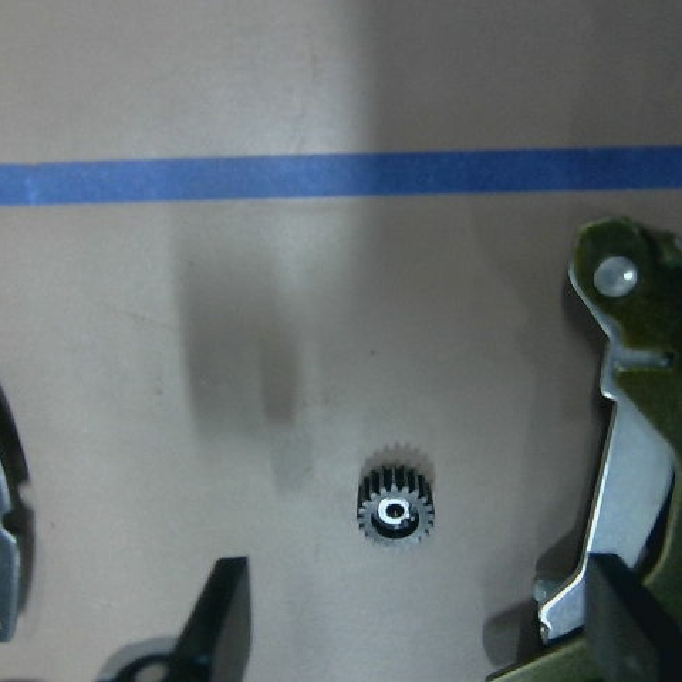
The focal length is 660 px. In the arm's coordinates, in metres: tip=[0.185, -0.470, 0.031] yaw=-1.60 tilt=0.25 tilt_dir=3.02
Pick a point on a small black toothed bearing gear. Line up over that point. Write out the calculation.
Small black toothed bearing gear: pixel (395, 512)
Going straight down, the gripper lands at: (410, 525)
Error right in the picture: about -0.004 m
Error up in the picture: about 0.002 m
Picture right, in the arm's axes = (cos(yaw), sin(yaw)) = (cos(-1.60), sin(-1.60)) = (-0.029, -1.000)
Picture up, in the arm's axes = (-sin(yaw), cos(yaw)) = (1.000, -0.029)
Move = error right * picture right + error up * picture up = -0.004 * (-0.029, -1.000) + 0.002 * (1.000, -0.029) = (0.002, 0.004) m
Target = tip + move = (0.185, -0.470) + (0.002, 0.004) = (0.187, -0.466) m
Distance to move = sqrt(0.002^2 + 0.004^2) = 0.004 m
Lined up already (within 0.02 m)? 0.004 < 0.02, so yes
